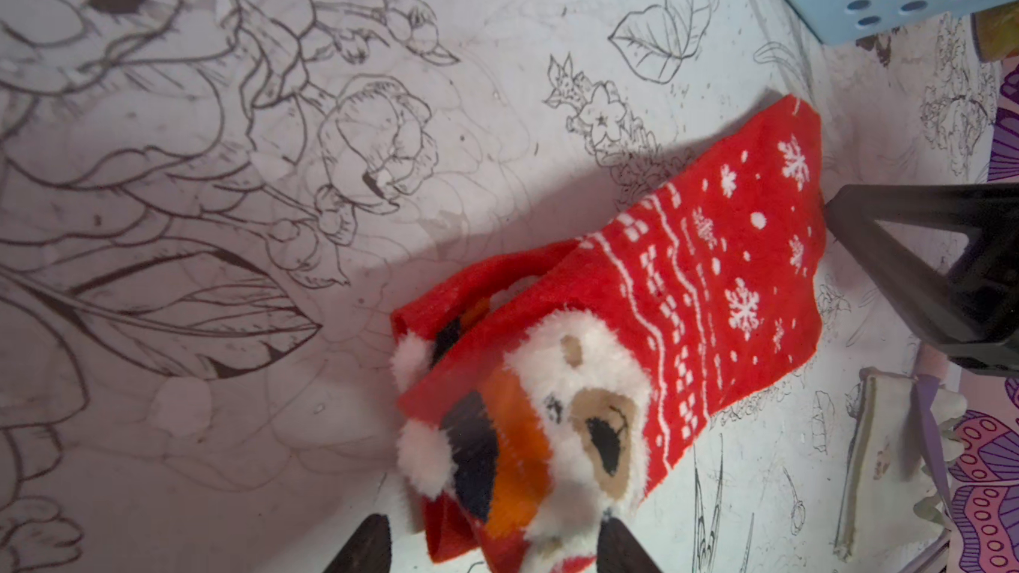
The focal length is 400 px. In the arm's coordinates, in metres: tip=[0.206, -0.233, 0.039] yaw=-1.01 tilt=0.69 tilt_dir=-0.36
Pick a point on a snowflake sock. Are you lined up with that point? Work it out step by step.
Snowflake sock: at (565, 382)
Where the gripper would land if it went straight down: (496, 539)
Gap right in the picture: about 0.015 m
Gap up in the picture: about 0.034 m
Picture right, in the arm's axes = (cos(yaw), sin(yaw)) = (cos(-1.01), sin(-1.01)) = (0.532, -0.847)
Picture up, in the arm's axes = (-sin(yaw), cos(yaw)) = (0.847, 0.532)
Move = gap right * picture right + gap up * picture up = 0.015 * (0.532, -0.847) + 0.034 * (0.847, 0.532) = (0.037, 0.005) m
New position = tip + move = (0.206, -0.233) + (0.037, 0.005) = (0.243, -0.228) m
Distance to move = sqrt(0.037^2 + 0.005^2) = 0.037 m
Lined up (within 0.02 m)? 0.037 >= 0.02, so no
